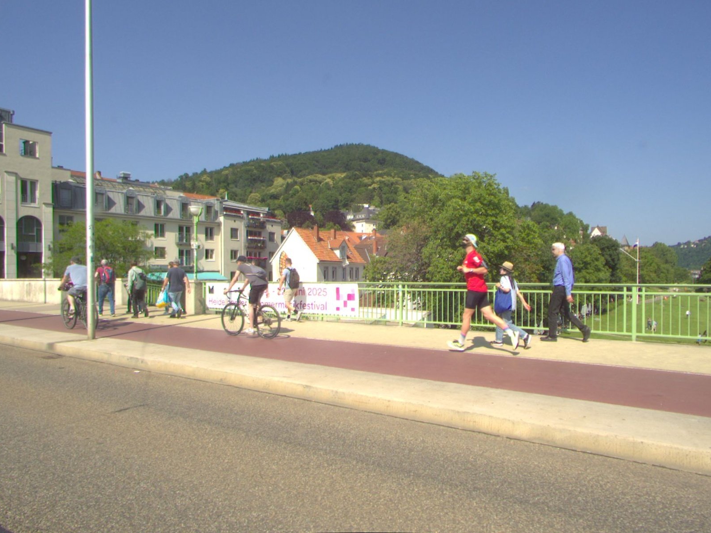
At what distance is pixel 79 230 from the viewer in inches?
1467

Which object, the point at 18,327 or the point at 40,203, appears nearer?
the point at 18,327

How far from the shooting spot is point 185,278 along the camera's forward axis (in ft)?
44.4

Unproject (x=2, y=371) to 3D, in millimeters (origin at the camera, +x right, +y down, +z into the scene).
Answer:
(-5753, 1651, 7230)

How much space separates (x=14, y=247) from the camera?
40.5m

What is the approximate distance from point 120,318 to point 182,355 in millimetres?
7425

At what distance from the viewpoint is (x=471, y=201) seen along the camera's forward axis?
30671mm

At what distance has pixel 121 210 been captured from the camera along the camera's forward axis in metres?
48.7

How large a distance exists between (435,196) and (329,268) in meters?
22.4

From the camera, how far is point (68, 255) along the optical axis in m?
38.0

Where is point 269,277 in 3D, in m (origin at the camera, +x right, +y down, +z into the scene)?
(-1.78, 0.23, 9.11)

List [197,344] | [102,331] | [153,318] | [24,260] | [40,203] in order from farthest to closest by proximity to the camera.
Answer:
[24,260]
[40,203]
[153,318]
[102,331]
[197,344]

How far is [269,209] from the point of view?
2602 inches

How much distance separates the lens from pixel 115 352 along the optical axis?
7.92m

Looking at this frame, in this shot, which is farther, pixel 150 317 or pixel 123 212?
pixel 123 212

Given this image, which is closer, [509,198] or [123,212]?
[509,198]

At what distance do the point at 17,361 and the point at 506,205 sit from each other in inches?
1197

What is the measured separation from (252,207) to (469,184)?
39645mm

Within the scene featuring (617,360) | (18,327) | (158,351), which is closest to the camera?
(617,360)

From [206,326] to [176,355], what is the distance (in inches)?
153

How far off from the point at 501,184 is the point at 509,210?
2074 millimetres

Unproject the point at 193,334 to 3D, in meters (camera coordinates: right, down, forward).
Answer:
(-3.63, 1.46, 9.83)

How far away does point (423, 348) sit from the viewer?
7.76m
